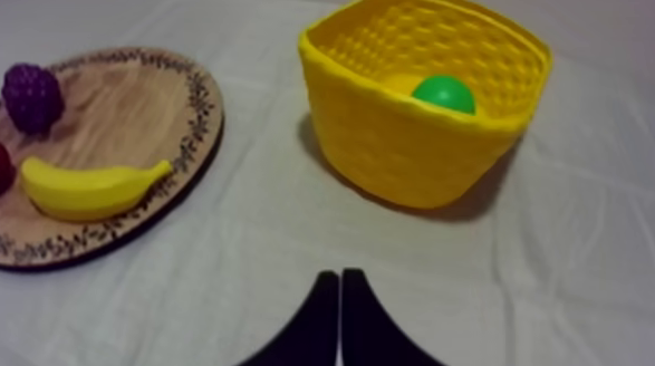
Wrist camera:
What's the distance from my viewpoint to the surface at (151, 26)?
~0.535 m
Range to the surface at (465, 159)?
~0.281 m
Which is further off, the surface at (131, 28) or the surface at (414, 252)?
the surface at (131, 28)
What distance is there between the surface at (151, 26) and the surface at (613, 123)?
~0.630 m
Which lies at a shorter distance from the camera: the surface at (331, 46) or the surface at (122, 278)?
the surface at (122, 278)
